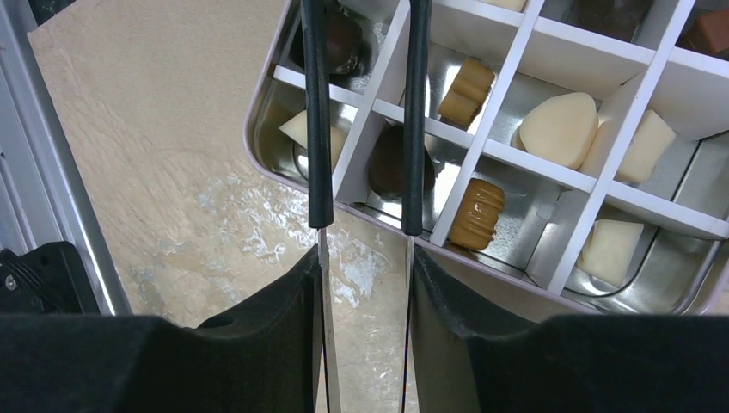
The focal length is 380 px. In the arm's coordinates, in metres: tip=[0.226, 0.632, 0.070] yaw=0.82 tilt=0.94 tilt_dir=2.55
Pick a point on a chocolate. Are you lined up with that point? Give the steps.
Chocolate: at (618, 21)
Spot straight below the gripper: (388, 243)
Error right in the picture: about 0.099 m
Error up in the picture: about 0.092 m
Picture right, in the arm's axes = (cos(yaw), sin(yaw)) = (cos(0.82), sin(0.82)) = (0.682, 0.731)
Picture up, in the arm's axes = (-sin(yaw), cos(yaw)) = (-0.731, 0.682)
Move = error right * picture right + error up * picture up = 0.099 * (0.682, 0.731) + 0.092 * (-0.731, 0.682) = (0.000, 0.135) m
Goal = tip + move = (0.226, 0.632) + (0.000, 0.135) = (0.226, 0.767) m
Length of the move = sqrt(0.000^2 + 0.135^2) = 0.135 m
Lined up (within 0.02 m)? 0.135 >= 0.02, so no
